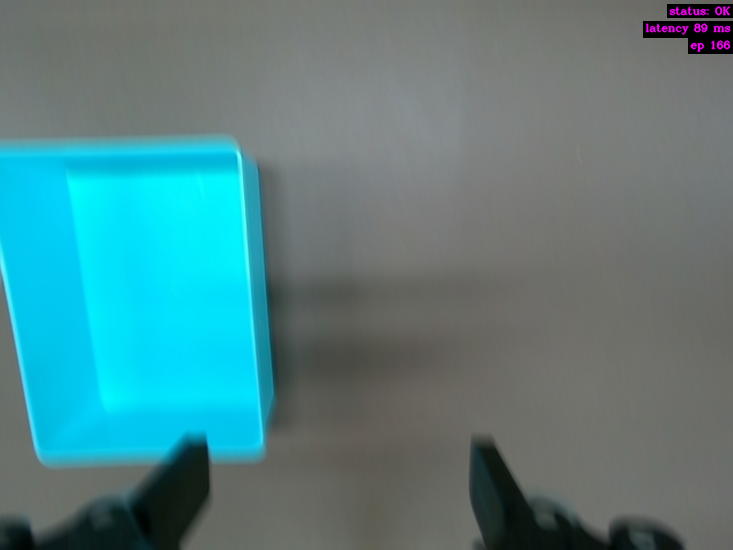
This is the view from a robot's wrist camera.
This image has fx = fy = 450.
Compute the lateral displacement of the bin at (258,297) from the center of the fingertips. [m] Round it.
0.11 left
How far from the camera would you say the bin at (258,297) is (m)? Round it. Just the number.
0.47
